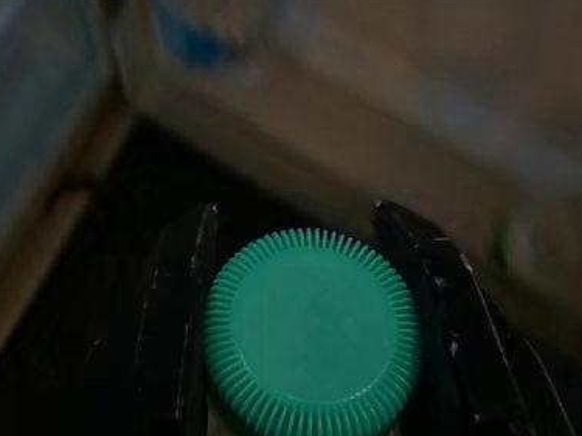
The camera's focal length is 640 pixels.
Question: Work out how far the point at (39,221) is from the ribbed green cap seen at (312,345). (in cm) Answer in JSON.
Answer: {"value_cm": 62.6}

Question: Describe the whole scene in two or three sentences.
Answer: A round green cap with a ridged edge sits between two scuffed black gripper fingers. The background is dim and blurry, with brownish surfaces, a dark area and a patch of blue near the top.

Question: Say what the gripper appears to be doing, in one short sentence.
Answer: The gripper appears to be grasping or about to grasp a capped container.

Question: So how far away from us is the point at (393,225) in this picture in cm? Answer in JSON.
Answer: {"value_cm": 9.7}

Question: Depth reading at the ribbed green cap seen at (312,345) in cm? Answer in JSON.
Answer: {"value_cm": 8.1}

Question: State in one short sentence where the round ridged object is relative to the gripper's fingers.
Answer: The round ridged object is between the two black gripper fingers.

